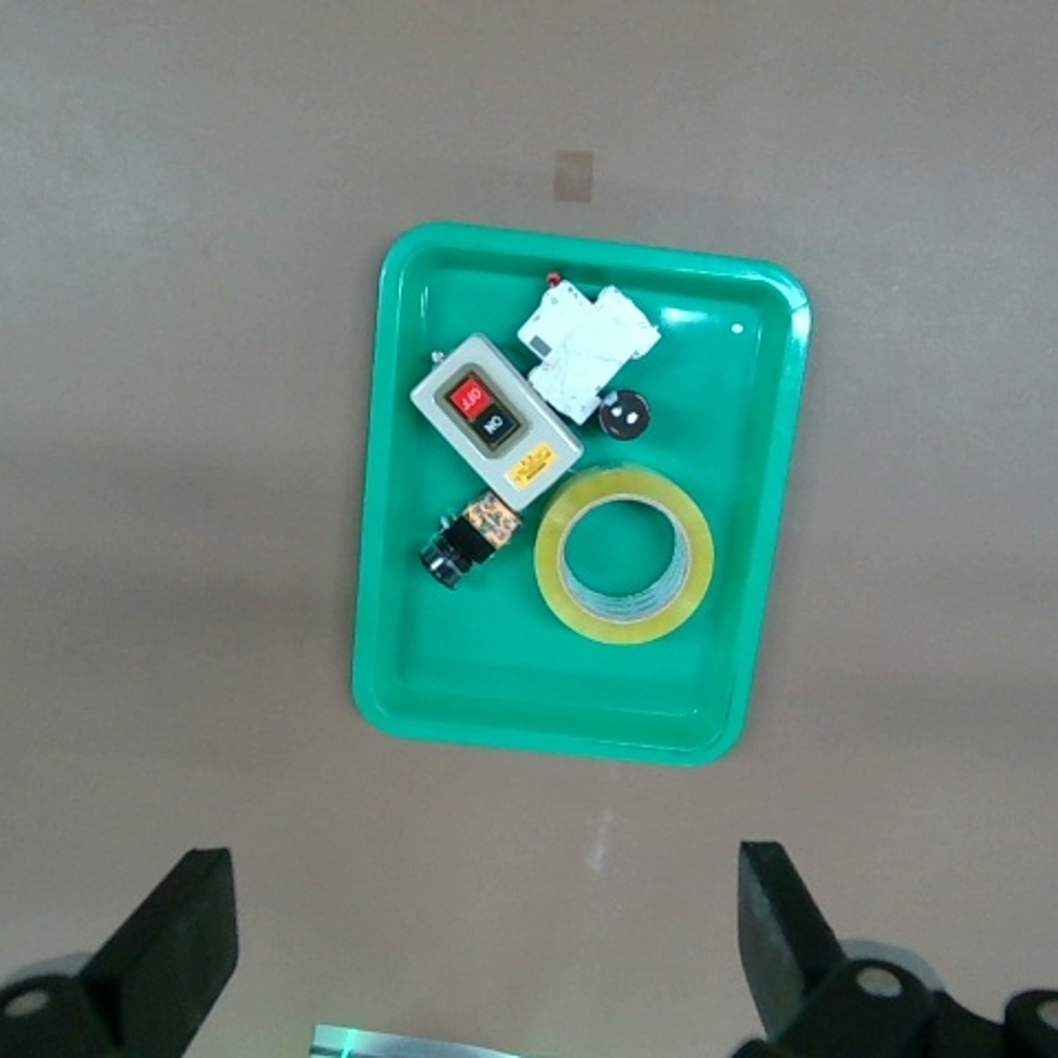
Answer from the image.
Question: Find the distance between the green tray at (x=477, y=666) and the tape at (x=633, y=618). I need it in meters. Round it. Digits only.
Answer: 0.12

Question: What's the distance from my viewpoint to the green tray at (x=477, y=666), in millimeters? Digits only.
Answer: 595

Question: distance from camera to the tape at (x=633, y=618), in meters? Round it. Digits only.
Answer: 0.54

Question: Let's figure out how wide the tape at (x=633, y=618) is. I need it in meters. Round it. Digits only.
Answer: 0.11

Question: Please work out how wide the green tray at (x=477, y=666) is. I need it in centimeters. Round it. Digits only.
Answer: 26

